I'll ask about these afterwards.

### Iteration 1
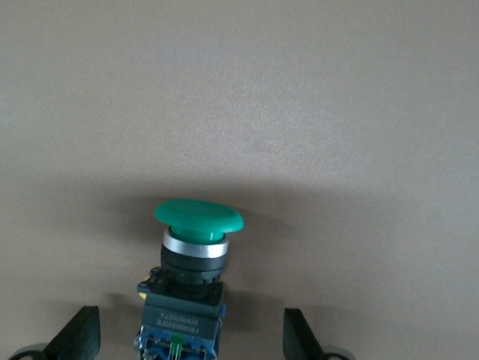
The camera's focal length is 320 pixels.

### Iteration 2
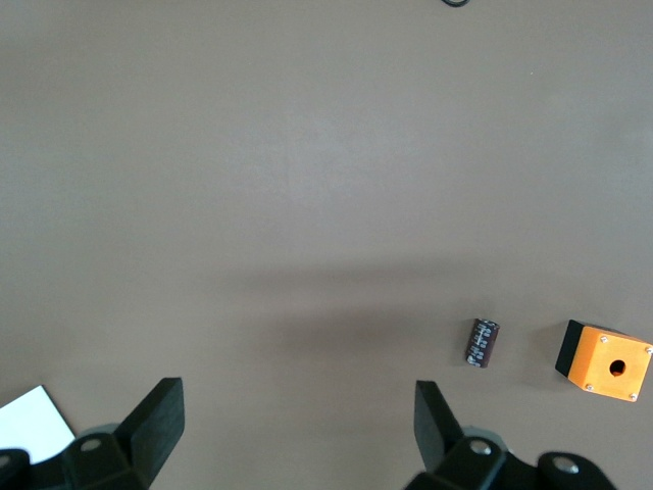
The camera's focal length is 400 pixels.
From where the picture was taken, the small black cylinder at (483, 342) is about 53 centimeters away.
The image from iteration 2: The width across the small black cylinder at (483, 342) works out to 3 centimeters.
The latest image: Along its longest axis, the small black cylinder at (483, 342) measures 6 centimeters.
